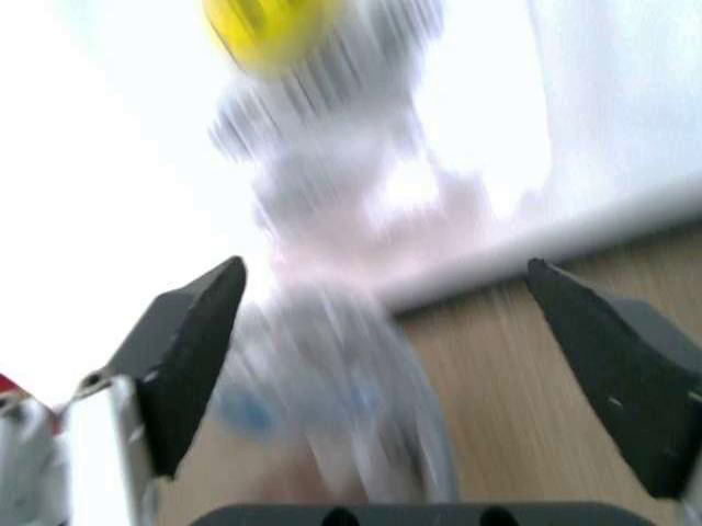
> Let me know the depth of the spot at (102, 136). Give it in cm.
I'd say 37.8 cm.
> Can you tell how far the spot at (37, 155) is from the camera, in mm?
Estimated at 401 mm.
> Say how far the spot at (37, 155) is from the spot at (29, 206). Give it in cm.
It's about 7.8 cm.
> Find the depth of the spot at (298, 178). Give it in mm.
310 mm.
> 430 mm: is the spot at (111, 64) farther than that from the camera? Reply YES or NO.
NO
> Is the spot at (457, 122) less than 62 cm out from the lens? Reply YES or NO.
YES
